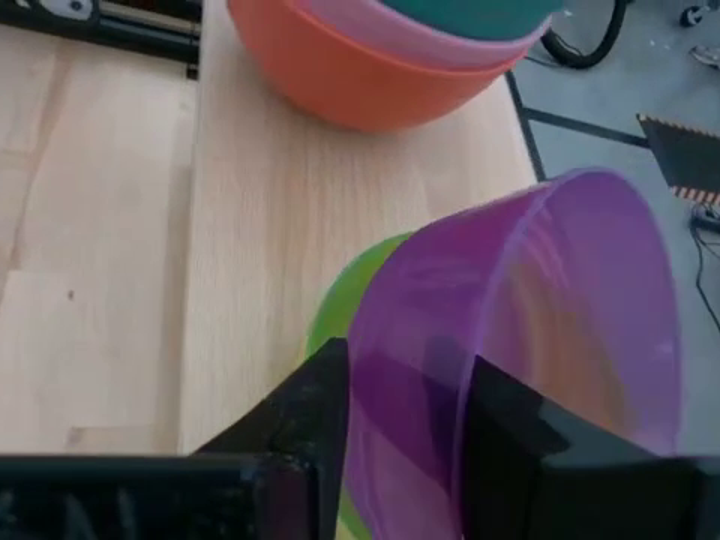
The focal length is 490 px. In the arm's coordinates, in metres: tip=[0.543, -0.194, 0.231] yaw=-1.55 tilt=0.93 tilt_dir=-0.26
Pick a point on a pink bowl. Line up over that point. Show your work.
Pink bowl: at (384, 24)
Spot straight below the gripper: (230, 476)
Error right in the image ≈ 0.004 m
Error up in the image ≈ 0.118 m
Image right, in the arm's axes = (cos(yaw), sin(yaw)) = (cos(-1.55), sin(-1.55)) = (0.021, -1.000)
Image up, in the arm's axes = (-sin(yaw), cos(yaw)) = (1.000, 0.021)
Move = error right × image right + error up × image up = 0.004 × (0.021, -1.000) + 0.118 × (1.000, 0.021) = (0.118, -0.002) m
New position = tip + move = (0.543, -0.194) + (0.118, -0.002) = (0.661, -0.196) m
Length of the move = √(0.118² + (-0.002)²) = 0.118 m
Lined up before moving (within 0.02 m)? 0.118 ≥ 0.02, so no
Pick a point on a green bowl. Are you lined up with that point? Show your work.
Green bowl: at (467, 24)
Spot straight below the gripper: (230, 476)
Error right in the image ≈ 0.035 m
Error up in the image ≈ 0.125 m
Image right, in the arm's axes = (cos(yaw), sin(yaw)) = (cos(-1.55), sin(-1.55)) = (0.021, -1.000)
Image up, in the arm's axes = (-sin(yaw), cos(yaw)) = (1.000, 0.021)
Move = error right × image right + error up × image up = 0.035 × (0.021, -1.000) + 0.125 × (1.000, 0.021) = (0.126, -0.032) m
New position = tip + move = (0.543, -0.194) + (0.126, -0.032) = (0.669, -0.226) m
Length of the move = √(0.126² + (-0.032)²) = 0.130 m
Lined up (within 0.02 m)? 0.130 ≥ 0.02, so no
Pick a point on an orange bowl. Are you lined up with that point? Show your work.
Orange bowl: at (371, 92)
Spot straight below the gripper: (230, 476)
Error right in the image ≈ 0.014 m
Error up in the image ≈ 0.126 m
Image right, in the arm's axes = (cos(yaw), sin(yaw)) = (cos(-1.55), sin(-1.55)) = (0.021, -1.000)
Image up, in the arm's axes = (-sin(yaw), cos(yaw)) = (1.000, 0.021)
Move = error right × image right + error up × image up = 0.014 × (0.021, -1.000) + 0.126 × (1.000, 0.021) = (0.126, -0.011) m
New position = tip + move = (0.543, -0.194) + (0.126, -0.011) = (0.669, -0.205) m
Length of the move = √(0.126² + (-0.011)²) = 0.126 m
Lined up (within 0.02 m)? 0.126 ≥ 0.02, so no
